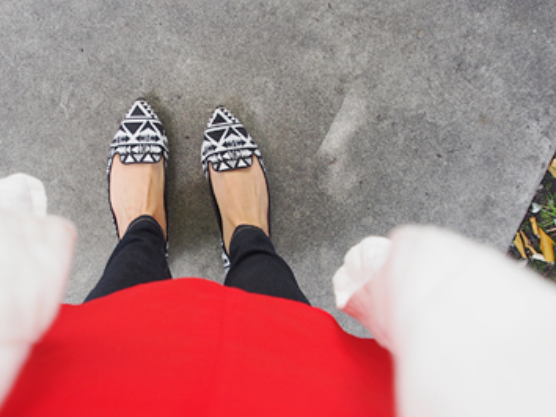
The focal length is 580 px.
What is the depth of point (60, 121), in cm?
89.1
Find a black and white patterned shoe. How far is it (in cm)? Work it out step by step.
Location: (226, 158)
Edge pixels: (225, 107), (226, 268)
Size in pixels = sqrt((226 - 225)^2 + (268 - 107)^2) = 161 px
Physical size ≈ 24.0 cm
Depth = focal length * physical size / size in pixels = 580 * 24.0 / 161 = 86.5 cm
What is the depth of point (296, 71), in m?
0.881
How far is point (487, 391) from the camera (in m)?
0.376
